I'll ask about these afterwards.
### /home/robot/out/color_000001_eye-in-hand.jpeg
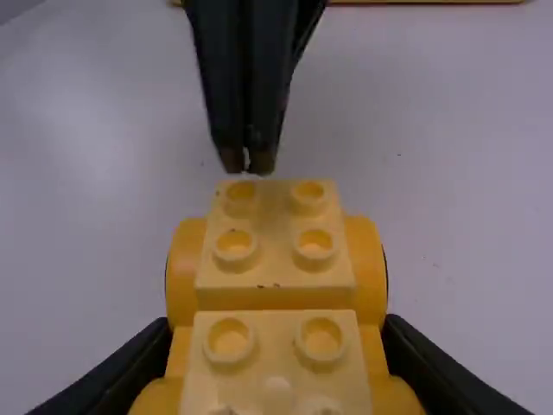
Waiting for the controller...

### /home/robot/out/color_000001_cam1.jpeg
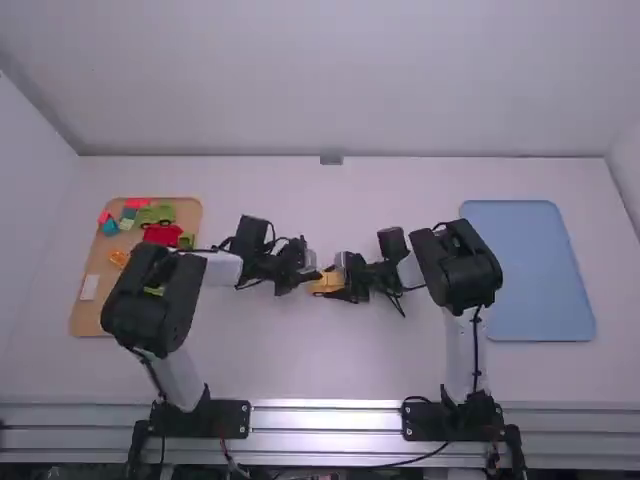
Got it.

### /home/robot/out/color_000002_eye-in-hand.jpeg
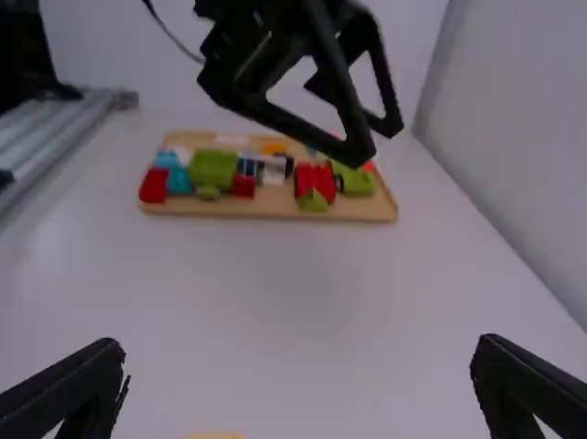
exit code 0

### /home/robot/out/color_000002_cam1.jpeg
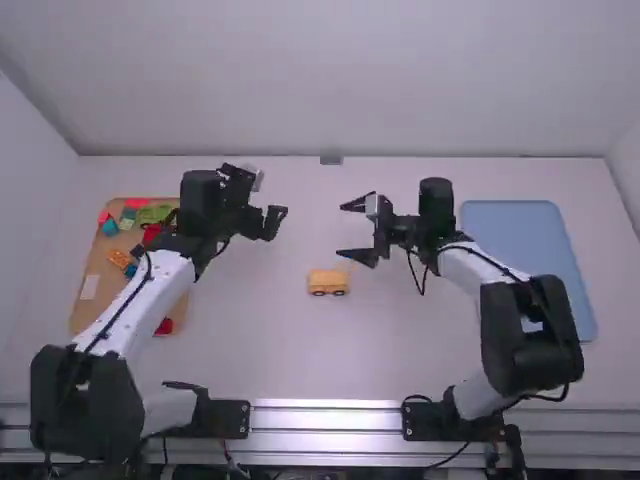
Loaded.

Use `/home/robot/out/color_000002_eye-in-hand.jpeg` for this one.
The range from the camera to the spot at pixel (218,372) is 317 mm.
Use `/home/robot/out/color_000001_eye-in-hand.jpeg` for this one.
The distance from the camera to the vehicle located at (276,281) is 72 mm.
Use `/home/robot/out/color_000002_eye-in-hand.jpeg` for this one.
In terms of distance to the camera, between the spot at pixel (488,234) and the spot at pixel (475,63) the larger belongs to the spot at pixel (475,63).
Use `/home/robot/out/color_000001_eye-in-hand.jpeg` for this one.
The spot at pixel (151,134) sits 185 mm from the camera.
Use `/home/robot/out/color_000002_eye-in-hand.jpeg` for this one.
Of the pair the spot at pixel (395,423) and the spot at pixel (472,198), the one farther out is the spot at pixel (472,198).
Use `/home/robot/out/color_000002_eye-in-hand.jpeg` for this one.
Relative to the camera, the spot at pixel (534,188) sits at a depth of 523 mm.
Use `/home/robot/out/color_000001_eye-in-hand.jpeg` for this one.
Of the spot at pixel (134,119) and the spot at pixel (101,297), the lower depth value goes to the spot at pixel (101,297).
